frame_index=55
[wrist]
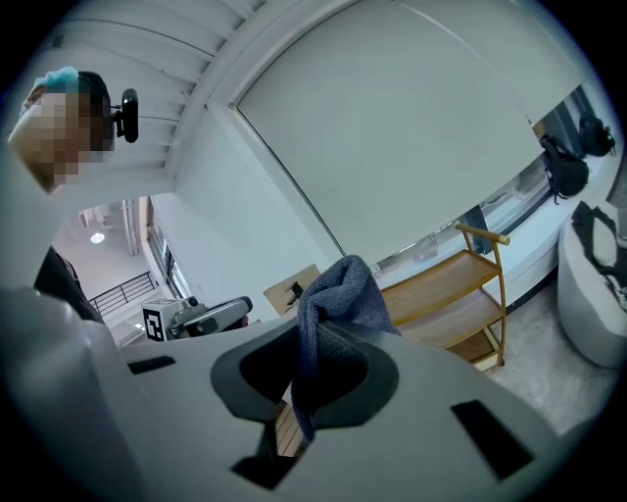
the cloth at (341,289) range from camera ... 92 mm
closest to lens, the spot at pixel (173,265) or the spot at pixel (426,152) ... the spot at pixel (426,152)
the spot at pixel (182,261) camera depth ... 2119 mm
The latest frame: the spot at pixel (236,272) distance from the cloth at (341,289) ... 1476 mm
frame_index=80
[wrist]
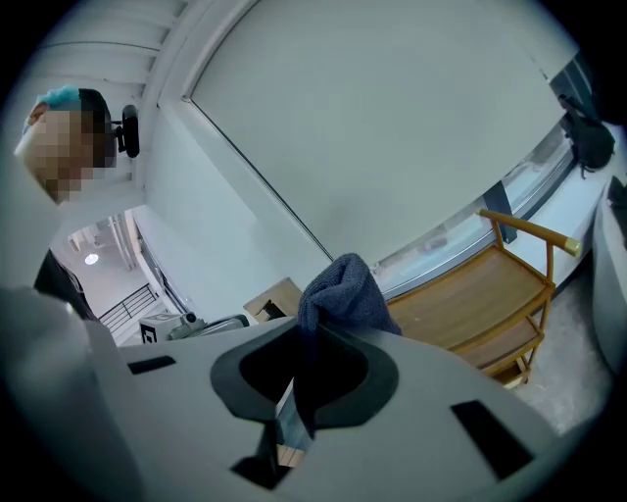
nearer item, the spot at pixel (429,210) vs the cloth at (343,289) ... the cloth at (343,289)
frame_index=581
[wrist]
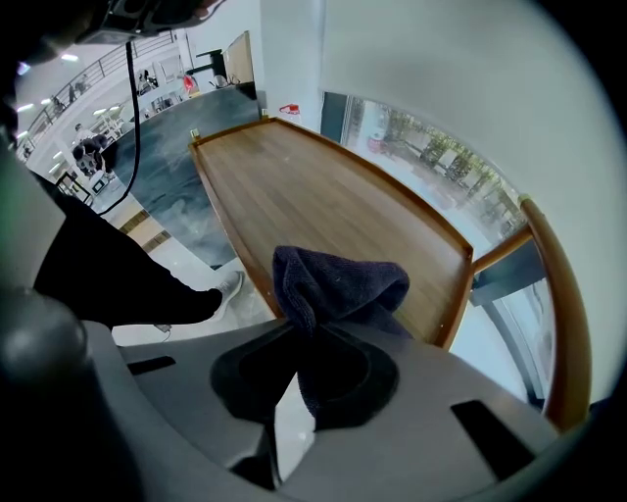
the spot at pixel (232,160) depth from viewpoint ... 266 mm
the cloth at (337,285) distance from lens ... 103 mm
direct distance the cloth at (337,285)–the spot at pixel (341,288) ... 4 mm
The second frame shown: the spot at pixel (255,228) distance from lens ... 638 mm
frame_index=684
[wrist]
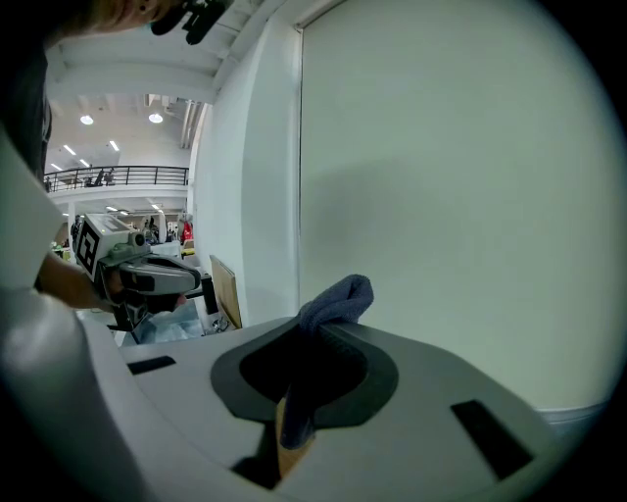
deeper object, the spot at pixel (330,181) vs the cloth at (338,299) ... the spot at pixel (330,181)
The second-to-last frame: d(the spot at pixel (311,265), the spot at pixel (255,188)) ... 180 mm
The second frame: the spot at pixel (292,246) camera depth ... 673 mm
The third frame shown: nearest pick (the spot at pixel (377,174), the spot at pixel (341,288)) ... the spot at pixel (341,288)
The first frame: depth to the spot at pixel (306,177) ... 995 mm
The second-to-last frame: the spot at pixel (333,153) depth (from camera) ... 300 mm
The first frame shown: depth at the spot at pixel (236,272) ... 1347 mm
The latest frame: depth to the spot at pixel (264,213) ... 505 mm
